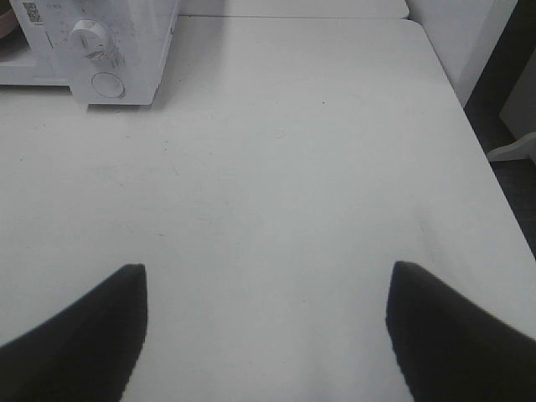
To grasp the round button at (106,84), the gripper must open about 3.6 centimetres.
